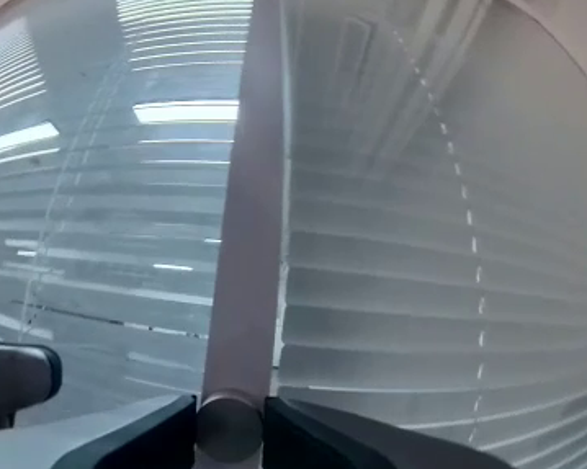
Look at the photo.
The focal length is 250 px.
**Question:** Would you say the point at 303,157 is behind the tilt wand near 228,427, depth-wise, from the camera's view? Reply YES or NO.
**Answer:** YES.

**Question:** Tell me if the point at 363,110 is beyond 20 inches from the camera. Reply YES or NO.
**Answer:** NO.

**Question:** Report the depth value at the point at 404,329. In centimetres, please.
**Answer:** Roughly 16.3 centimetres from the viewpoint.

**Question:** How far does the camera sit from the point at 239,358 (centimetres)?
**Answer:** 9.4 centimetres or so.

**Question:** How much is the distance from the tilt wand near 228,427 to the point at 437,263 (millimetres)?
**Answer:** 182 millimetres

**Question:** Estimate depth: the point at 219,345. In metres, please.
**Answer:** 0.094 metres.

